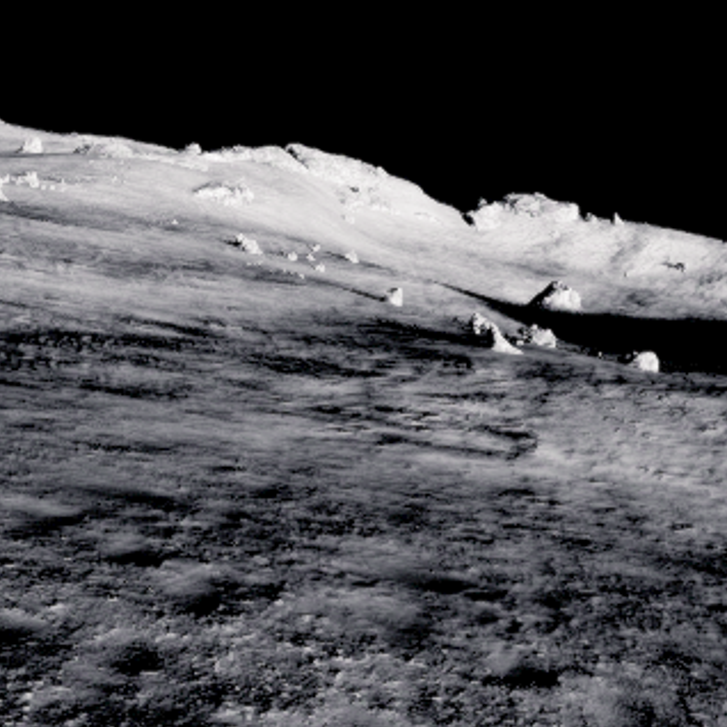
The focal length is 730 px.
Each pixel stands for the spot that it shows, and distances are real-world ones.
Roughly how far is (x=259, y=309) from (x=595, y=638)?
28752 millimetres

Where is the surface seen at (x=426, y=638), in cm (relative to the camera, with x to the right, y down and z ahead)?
(57, 280, 780)

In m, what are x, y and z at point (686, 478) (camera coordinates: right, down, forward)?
(8.01, 2.92, 20.69)

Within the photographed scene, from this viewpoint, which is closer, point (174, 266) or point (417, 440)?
point (417, 440)

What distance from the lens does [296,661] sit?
6.56 metres

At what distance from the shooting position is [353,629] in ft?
24.6

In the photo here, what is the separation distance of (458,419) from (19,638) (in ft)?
55.4

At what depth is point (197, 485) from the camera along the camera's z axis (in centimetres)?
1067

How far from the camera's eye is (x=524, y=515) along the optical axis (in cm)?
1404

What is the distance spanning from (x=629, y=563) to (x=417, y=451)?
5539 mm

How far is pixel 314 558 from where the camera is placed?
9127mm

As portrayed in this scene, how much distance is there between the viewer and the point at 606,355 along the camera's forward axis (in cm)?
5201

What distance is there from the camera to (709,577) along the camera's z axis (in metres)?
13.1

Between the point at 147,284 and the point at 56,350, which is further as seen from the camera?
the point at 147,284

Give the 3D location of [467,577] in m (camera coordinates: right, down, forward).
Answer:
(1.25, 2.76, 9.99)

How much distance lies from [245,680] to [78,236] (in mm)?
46239

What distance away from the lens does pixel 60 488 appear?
902 cm

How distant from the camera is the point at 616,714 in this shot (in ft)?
24.2

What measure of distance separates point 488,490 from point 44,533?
9657 millimetres

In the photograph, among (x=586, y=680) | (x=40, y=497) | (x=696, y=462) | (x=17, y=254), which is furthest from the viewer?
(x=17, y=254)

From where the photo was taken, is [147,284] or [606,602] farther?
[147,284]

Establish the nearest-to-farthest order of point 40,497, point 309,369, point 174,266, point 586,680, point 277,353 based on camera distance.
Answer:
point 586,680
point 40,497
point 309,369
point 277,353
point 174,266

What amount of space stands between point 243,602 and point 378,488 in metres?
6.03
